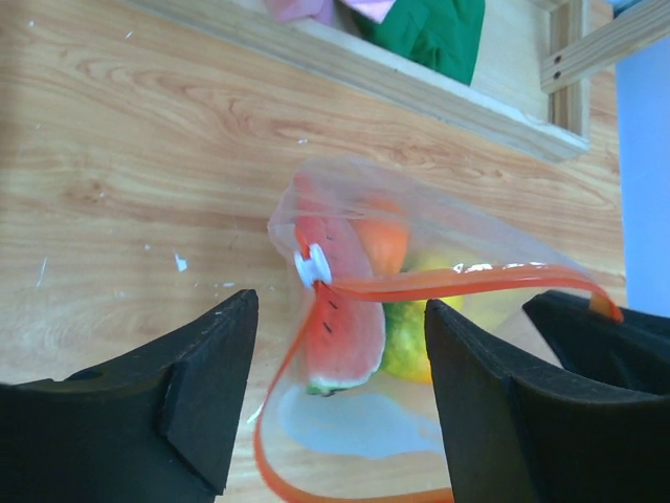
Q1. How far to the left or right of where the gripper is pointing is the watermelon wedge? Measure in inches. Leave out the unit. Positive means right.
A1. 0.1

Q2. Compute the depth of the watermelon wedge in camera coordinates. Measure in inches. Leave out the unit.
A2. 8.5

